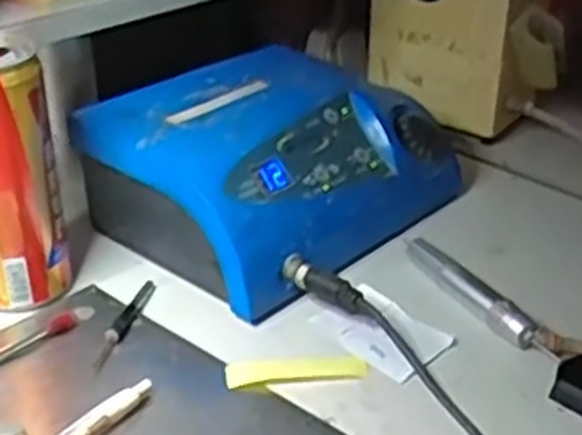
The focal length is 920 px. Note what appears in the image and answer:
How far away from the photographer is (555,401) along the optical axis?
0.469 m

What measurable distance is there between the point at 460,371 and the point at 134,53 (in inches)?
22.38

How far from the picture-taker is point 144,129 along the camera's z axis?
1.838 feet

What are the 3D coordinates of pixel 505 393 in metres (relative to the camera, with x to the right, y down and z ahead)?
(0.113, 0.093, 0.474)

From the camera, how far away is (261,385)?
47.9cm

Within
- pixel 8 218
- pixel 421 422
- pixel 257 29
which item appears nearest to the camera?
pixel 421 422

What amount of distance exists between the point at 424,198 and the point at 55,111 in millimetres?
261

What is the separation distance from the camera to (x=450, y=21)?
720 mm

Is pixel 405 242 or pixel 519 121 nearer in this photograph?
pixel 405 242

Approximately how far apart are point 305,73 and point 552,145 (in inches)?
8.63

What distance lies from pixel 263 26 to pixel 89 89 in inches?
11.12

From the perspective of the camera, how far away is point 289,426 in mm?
455

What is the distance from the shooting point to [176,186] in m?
0.520

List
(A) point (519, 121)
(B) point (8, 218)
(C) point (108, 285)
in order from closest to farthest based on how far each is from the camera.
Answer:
(B) point (8, 218)
(C) point (108, 285)
(A) point (519, 121)

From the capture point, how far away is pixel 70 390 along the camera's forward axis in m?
0.473

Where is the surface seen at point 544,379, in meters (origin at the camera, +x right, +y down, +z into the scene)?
(0.136, 0.087, 0.479)

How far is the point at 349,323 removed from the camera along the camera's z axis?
52.6 cm

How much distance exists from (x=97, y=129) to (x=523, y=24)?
333mm

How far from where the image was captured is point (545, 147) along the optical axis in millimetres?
725

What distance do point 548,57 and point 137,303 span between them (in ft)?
1.258

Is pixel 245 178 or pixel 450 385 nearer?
pixel 450 385

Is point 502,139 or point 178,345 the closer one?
point 178,345

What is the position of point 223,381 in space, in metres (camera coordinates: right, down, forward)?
(-0.035, 0.086, 0.483)
